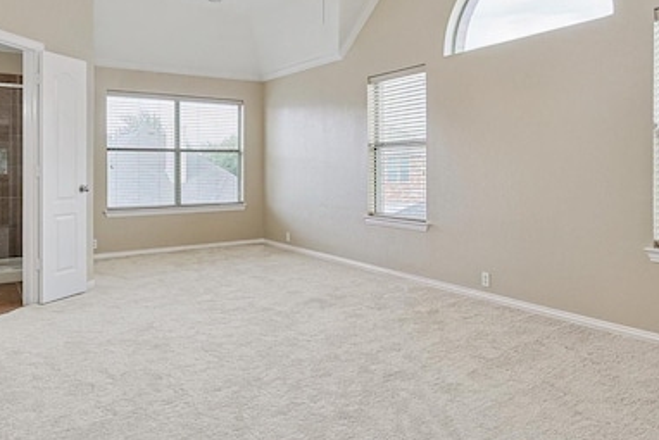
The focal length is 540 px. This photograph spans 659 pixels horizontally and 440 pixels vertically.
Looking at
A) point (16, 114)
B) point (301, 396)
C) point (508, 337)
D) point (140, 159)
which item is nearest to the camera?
point (301, 396)

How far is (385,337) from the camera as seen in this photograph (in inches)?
152

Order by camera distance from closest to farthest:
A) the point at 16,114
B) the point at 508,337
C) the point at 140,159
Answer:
the point at 508,337
the point at 16,114
the point at 140,159

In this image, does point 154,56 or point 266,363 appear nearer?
point 266,363

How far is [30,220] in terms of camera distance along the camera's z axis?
4.75 metres

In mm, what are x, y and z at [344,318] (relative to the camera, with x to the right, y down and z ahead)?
(121, 757, 4339)

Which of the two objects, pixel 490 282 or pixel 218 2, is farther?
pixel 218 2

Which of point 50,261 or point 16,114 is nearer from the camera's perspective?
point 50,261

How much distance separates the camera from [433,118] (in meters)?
5.20

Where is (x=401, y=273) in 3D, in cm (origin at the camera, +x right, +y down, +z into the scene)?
(76, 55, 577)

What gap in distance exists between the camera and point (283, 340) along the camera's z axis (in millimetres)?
3821

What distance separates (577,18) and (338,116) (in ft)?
10.3

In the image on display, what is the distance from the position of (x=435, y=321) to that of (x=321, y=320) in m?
0.88

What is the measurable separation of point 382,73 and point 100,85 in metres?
3.75

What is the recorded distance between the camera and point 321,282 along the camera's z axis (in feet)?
18.5

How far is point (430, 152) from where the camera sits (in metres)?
5.27

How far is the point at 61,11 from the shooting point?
15.7 ft

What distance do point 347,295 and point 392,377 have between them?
1.91 m

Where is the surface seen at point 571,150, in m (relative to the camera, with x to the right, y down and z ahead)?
(1.83, -0.53, 3.99)

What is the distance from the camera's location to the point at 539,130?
421 centimetres

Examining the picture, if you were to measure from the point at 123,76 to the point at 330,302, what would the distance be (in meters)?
4.44

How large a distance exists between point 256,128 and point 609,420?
21.6ft

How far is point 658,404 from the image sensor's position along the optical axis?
2759mm
